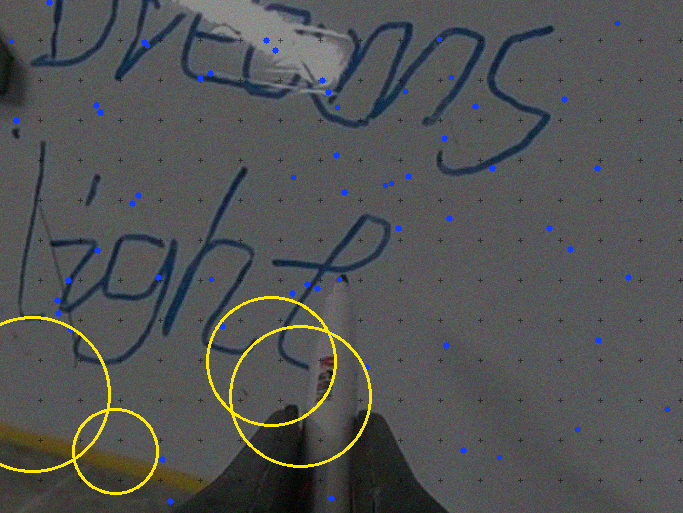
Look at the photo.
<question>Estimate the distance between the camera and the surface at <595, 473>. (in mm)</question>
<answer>About 223 mm.</answer>
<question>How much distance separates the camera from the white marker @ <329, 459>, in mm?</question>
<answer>About 126 mm.</answer>
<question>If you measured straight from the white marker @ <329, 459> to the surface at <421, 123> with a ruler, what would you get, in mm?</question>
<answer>About 132 mm.</answer>
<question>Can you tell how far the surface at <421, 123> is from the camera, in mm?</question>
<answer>About 233 mm.</answer>
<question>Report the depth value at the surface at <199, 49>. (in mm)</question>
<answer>About 250 mm.</answer>
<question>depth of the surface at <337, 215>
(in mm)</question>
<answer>About 240 mm.</answer>
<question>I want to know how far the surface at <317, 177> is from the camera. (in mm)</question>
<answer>About 241 mm.</answer>
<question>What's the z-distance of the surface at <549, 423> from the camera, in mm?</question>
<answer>About 225 mm.</answer>
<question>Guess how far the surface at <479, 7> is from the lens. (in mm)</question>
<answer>About 229 mm.</answer>
